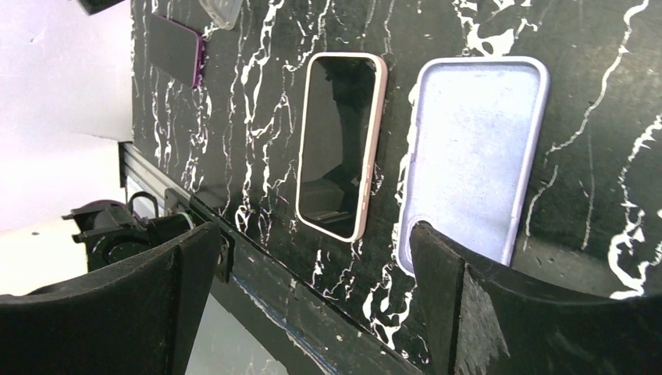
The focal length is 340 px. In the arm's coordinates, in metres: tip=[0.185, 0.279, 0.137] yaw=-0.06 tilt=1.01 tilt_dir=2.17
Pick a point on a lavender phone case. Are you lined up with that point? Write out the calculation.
Lavender phone case: pixel (478, 107)
Going straight down, the gripper lands at: (439, 198)
Gap right in the image ≈ 0.024 m
Gap up in the image ≈ 0.060 m
Image right, in the arm's axes = (cos(yaw), sin(yaw)) = (cos(-0.06), sin(-0.06)) = (0.998, -0.060)
Image up, in the arm's axes = (-sin(yaw), cos(yaw)) = (0.060, 0.998)
Move = gap right × image right + gap up × image up = 0.024 × (0.998, -0.060) + 0.060 × (0.060, 0.998) = (0.028, 0.058) m
New position = tip + move = (0.185, 0.279) + (0.028, 0.058) = (0.213, 0.337) m
Distance to move = √(0.028² + 0.058²) = 0.064 m
Lined up (within 0.02 m)? 0.064 ≥ 0.02, so no
